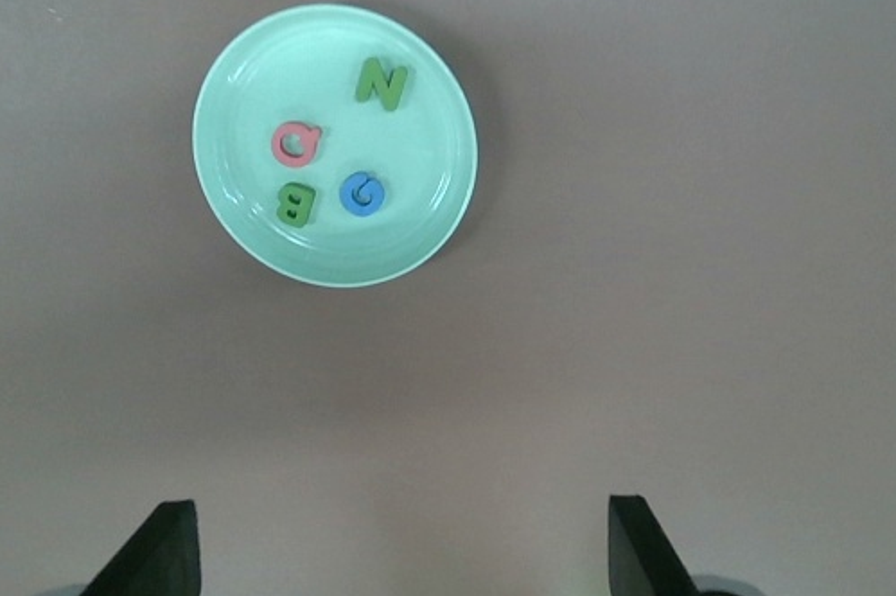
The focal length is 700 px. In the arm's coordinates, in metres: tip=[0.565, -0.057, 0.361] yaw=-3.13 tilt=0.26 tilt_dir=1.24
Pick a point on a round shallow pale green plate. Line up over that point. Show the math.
Round shallow pale green plate: pixel (334, 140)
Spot straight below the gripper: (471, 170)
Gap right in the picture ~ -0.099 m
Gap up in the picture ~ 0.016 m
Picture right, in the arm's axes = (cos(yaw), sin(yaw)) = (cos(-3.13), sin(-3.13)) = (-1.000, -0.012)
Picture up, in the arm's axes = (-sin(yaw), cos(yaw)) = (0.012, -1.000)
Move = gap right * picture right + gap up * picture up = -0.099 * (-1.000, -0.012) + 0.016 * (0.012, -1.000) = (0.099, -0.015) m
Goal = tip + move = (0.565, -0.057) + (0.099, -0.015) = (0.664, -0.072) m
Length of the move = sqrt(0.099**2 + (-0.015)**2) = 0.100 m
Lined up before the move (within 0.02 m)? 0.100 >= 0.02, so no
